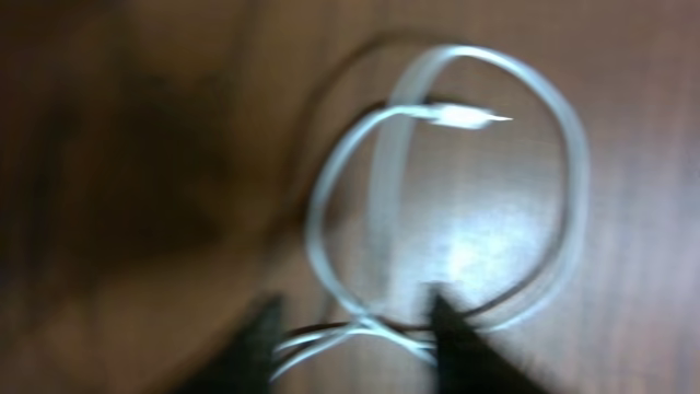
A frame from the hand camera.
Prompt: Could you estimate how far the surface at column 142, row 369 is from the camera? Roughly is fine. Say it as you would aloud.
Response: Thirteen centimetres.

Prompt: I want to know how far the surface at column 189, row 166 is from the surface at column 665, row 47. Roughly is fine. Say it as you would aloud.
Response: Eighteen centimetres.

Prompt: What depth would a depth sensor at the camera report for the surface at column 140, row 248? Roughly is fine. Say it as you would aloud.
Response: Twelve centimetres.

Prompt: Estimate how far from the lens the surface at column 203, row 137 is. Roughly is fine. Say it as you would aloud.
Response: Twelve centimetres.

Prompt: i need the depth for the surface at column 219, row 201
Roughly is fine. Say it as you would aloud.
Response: Twelve centimetres.

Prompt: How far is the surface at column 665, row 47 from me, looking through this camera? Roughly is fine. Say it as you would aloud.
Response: Thirteen centimetres.

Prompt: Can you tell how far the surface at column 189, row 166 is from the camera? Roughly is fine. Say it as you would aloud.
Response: Twelve centimetres.

